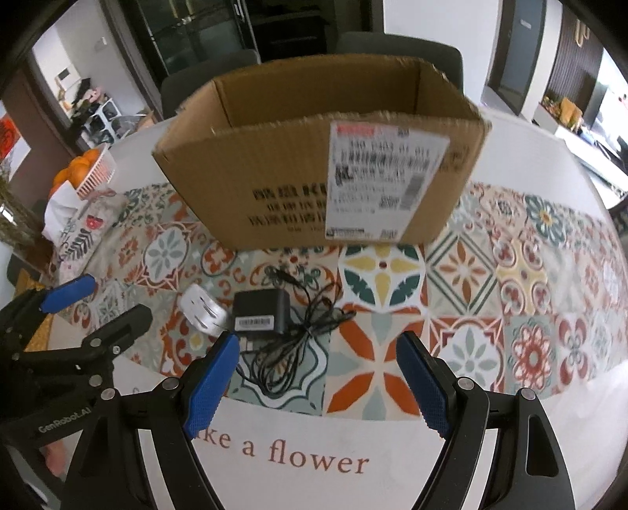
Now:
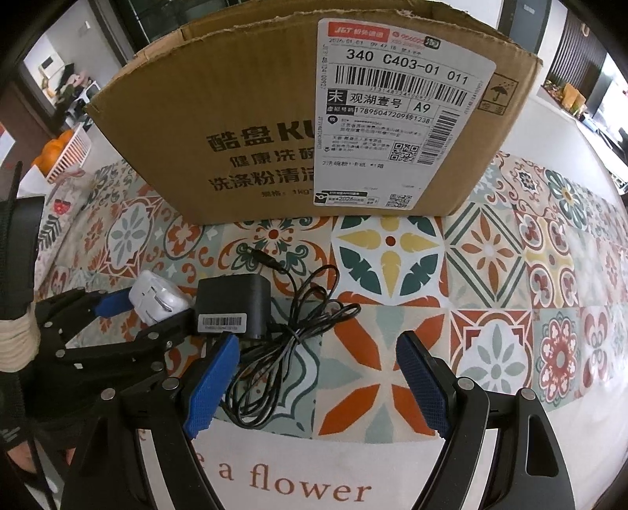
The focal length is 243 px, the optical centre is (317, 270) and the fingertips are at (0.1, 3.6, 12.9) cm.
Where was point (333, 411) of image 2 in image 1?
[338, 393]
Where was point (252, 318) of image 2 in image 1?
[277, 319]
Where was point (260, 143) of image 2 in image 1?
[289, 196]
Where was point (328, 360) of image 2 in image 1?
[335, 353]
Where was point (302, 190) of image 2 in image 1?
[317, 228]
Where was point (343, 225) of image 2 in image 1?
[347, 253]
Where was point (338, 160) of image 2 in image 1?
[343, 208]
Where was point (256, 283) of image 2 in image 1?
[281, 295]
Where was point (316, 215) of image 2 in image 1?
[326, 245]
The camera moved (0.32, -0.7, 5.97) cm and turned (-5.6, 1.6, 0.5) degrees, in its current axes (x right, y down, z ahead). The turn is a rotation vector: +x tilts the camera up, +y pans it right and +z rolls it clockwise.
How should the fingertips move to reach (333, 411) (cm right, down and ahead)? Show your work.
Match in image 1: (338, 393)
Lens distortion: too large to triangulate
Depth ~ 14.4 cm
Right of the camera ~ 1.1 cm
Down from the camera ~ 9.6 cm
Offset = (right, down, depth) - fingertips = (1.1, 9.6, 14.4) - (0.1, 3.6, 12.9) = (1.0, 6.0, 1.5) cm
Between the fingers? no
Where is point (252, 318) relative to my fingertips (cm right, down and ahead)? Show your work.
Match in image 1: (277, 319)
Lens distortion: small
Without the rotation = (277, 319) rotated by (5.6, -1.6, -0.5) degrees = (271, 295)
Shift in y = 295 - 318 = -23 px
Pixels from centre = 295 - 270 = 25 px
Depth = (focal length * move down - pixels from centre * move ahead) / shift = (243 * (-0.7) - 25 * 5.97) / (-23) = (-170.1 - 149.25) / (-23) = -319.35 / (-23) = 13.9 cm
Right of the camera ~ -3.9 cm
Down from the camera ~ 2.9 cm
Offset = (right, down, depth) - fingertips = (-3.9, 2.9, 13.9) - (0.1, 3.6, 12.9) = (-4.0, -0.7, 1.0) cm
Between the fingers? maybe
